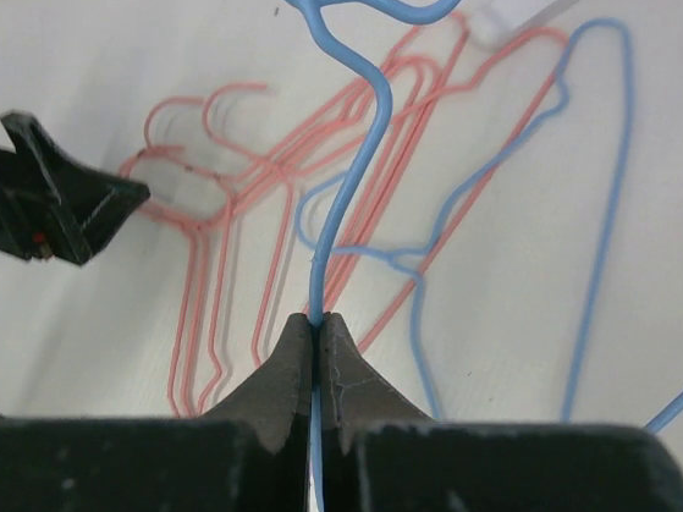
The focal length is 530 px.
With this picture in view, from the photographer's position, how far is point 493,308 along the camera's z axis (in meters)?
0.359

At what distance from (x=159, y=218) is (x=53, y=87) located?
0.203 m

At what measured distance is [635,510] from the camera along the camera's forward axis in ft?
0.102

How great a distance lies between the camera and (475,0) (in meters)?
0.418

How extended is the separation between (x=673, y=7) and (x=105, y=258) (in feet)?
1.564

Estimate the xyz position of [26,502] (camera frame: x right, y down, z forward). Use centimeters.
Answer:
(-1.9, 1.5, 3.0)

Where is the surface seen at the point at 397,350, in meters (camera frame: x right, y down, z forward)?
(0.039, 0.066, 0.369)

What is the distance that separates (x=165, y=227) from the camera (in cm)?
44.3

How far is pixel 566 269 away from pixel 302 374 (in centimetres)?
29.9

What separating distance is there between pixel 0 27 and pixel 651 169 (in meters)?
0.642

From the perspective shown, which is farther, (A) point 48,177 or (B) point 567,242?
(B) point 567,242

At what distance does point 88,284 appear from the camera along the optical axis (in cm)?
45.1

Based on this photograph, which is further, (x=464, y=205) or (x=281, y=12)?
(x=281, y=12)

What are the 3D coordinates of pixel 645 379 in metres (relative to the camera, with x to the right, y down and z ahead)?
(0.185, 0.075, 0.325)

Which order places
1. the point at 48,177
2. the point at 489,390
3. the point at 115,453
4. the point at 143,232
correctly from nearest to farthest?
the point at 115,453
the point at 48,177
the point at 489,390
the point at 143,232

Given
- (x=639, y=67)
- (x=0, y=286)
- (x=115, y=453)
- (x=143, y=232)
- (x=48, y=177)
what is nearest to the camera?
(x=115, y=453)

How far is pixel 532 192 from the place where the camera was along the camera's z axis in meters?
0.371

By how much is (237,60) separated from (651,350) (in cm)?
38.9

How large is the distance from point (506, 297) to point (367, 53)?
0.737 feet

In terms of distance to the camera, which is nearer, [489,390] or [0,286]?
[489,390]

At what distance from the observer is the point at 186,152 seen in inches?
17.94

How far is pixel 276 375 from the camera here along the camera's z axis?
0.096 m

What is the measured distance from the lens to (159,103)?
0.477 meters
